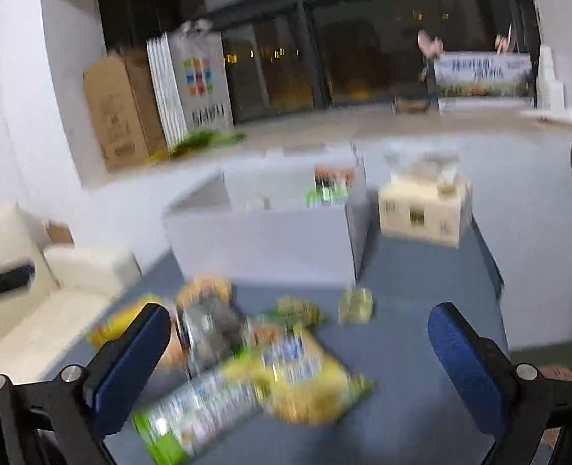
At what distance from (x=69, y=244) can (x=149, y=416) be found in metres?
1.221

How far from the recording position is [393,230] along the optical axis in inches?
18.49

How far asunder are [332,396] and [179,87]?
3.262 feet

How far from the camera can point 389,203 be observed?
452mm

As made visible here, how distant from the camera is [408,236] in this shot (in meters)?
0.455

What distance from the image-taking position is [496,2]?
645 mm

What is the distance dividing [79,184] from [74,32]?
22.87 inches

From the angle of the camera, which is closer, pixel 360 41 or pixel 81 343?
pixel 81 343

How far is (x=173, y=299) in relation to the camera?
455 millimetres

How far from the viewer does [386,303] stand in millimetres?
353

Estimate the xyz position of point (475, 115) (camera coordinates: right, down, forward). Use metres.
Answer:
(0.453, -0.276, 0.606)

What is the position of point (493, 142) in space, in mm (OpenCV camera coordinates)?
(382, -161, 463)

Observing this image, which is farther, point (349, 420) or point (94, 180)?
point (94, 180)

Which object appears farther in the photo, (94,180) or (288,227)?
(94,180)

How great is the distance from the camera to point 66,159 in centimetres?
88.1

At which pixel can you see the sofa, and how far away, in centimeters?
(48,297), 105.6 centimeters

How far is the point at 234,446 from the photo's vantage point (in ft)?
0.751

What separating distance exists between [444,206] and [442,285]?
112 mm
